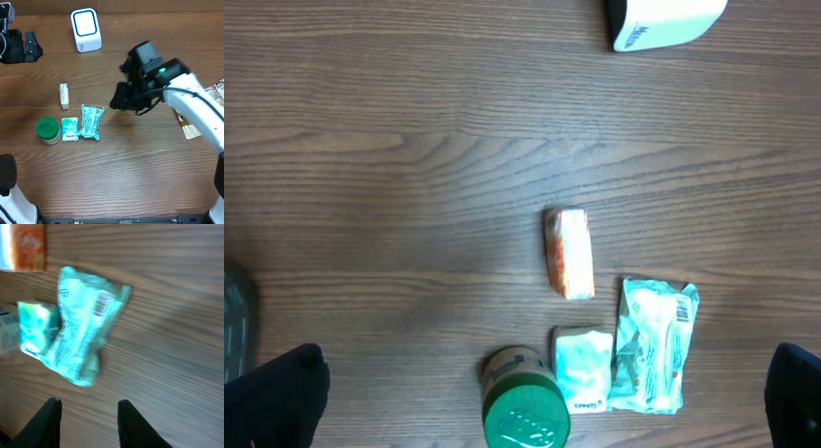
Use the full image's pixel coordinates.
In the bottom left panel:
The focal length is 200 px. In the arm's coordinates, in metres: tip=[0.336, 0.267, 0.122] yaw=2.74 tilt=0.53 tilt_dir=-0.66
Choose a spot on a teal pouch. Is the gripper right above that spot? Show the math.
Teal pouch: pixel (82, 330)
Where the gripper would land: (159, 337)
Offset right in the picture ≈ -0.071 m
Offset up in the picture ≈ 0.004 m
Picture right, in the arm's axes = (cos(yaw), sin(yaw)) = (cos(2.74), sin(2.74)) = (-0.920, 0.391)
Picture up, in the arm's axes = (-sin(yaw), cos(yaw)) = (-0.391, -0.920)
Move = offset right × picture right + offset up × picture up = -0.071 × (-0.920, 0.391) + 0.004 × (-0.391, -0.920) = (0.064, -0.031) m
Target = tip + move = (0.336, 0.267) + (0.064, -0.031) = (0.400, 0.236) m
Length of the move = √(0.064² + (-0.031)²) = 0.071 m
Lined up (within 0.02 m)? 0.071 ≥ 0.02, so no
